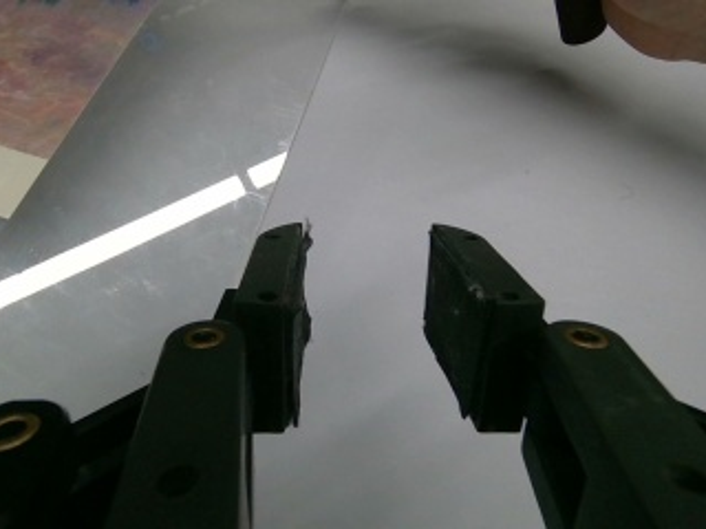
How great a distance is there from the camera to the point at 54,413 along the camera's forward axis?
0.195 feet

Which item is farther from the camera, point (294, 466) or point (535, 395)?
point (294, 466)

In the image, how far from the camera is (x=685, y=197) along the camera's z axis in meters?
0.247

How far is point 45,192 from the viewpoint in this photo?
168mm

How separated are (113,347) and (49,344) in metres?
0.018

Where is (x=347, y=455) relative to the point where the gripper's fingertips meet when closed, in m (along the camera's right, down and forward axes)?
(-0.002, 0.059, 0.029)

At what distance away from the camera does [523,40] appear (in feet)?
1.029

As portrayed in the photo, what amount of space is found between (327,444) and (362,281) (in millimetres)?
60

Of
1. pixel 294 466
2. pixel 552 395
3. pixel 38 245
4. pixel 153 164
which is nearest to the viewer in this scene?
pixel 552 395

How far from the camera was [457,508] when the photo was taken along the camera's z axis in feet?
0.444

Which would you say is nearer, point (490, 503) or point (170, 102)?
point (490, 503)

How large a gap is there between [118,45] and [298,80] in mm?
90

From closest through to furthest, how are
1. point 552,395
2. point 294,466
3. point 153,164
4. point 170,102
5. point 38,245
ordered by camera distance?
point 552,395 < point 294,466 < point 38,245 < point 153,164 < point 170,102

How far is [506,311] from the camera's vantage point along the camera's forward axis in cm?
7.9

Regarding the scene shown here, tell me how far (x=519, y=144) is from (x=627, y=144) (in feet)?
0.228

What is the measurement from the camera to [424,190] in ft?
0.688

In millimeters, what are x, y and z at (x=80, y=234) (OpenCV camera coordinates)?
(-94, -10, 161)

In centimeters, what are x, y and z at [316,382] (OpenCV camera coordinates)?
(-1.1, 3.7, 14.8)

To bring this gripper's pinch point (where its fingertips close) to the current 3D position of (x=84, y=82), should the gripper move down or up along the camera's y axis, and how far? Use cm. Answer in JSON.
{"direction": "up", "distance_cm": 5.9}

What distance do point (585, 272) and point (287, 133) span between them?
0.460 ft

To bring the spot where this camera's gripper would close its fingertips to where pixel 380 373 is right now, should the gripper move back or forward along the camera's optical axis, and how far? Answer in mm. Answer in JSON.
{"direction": "forward", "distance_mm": 46}

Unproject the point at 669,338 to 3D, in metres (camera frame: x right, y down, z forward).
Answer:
(0.123, 0.029, 0.189)

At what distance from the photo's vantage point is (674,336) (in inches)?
7.51

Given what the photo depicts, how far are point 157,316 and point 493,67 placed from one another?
239mm

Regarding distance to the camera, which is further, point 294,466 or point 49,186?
point 49,186

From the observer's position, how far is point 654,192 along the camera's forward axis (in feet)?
0.802

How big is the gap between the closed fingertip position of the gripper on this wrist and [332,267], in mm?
68
